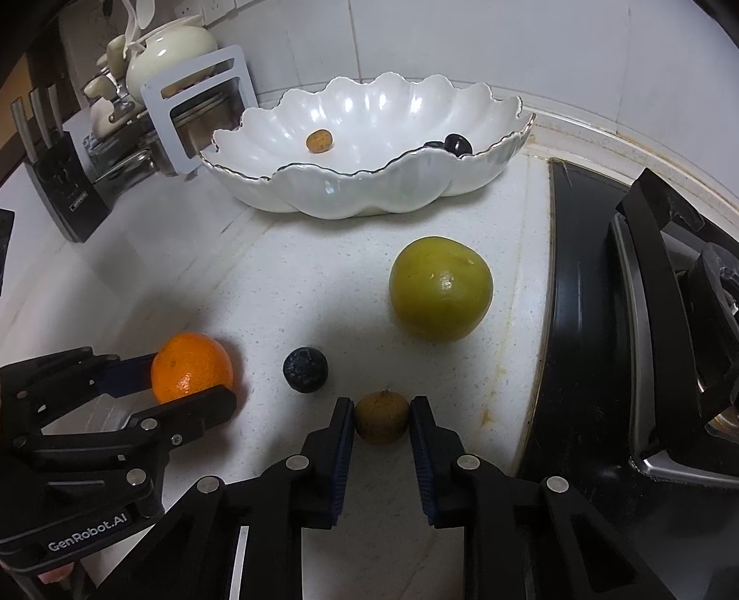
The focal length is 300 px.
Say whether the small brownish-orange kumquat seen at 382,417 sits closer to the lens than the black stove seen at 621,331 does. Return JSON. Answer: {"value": true}
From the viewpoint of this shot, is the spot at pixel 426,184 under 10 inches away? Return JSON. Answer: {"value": true}
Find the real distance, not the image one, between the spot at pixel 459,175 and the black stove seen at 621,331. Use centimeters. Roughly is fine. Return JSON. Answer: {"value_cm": 13}
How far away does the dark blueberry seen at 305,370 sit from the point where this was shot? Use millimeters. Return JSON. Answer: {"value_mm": 132}
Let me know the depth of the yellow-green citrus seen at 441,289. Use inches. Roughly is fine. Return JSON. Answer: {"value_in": 5}
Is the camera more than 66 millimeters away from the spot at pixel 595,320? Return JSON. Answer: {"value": true}
